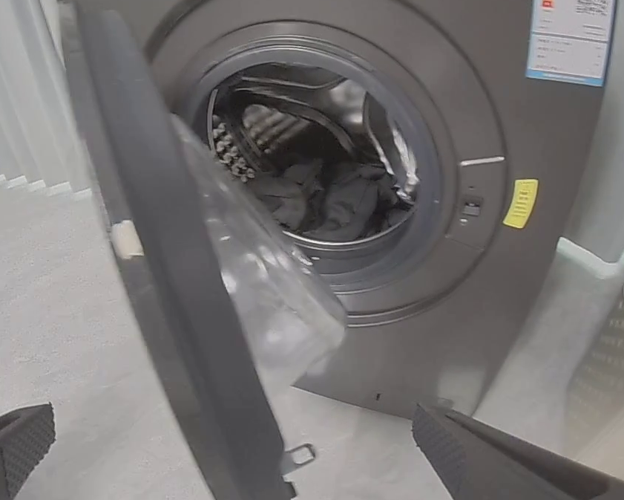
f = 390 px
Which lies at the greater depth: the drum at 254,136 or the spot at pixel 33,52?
spot at pixel 33,52

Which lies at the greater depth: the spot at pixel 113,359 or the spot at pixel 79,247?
spot at pixel 79,247

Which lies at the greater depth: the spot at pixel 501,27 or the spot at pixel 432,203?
spot at pixel 432,203

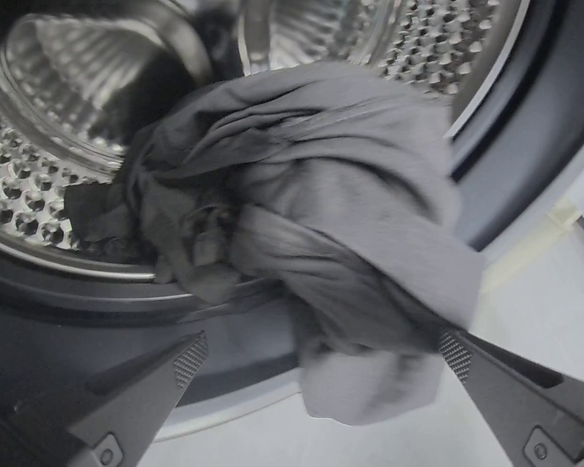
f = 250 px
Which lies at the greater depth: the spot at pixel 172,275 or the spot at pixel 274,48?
spot at pixel 274,48

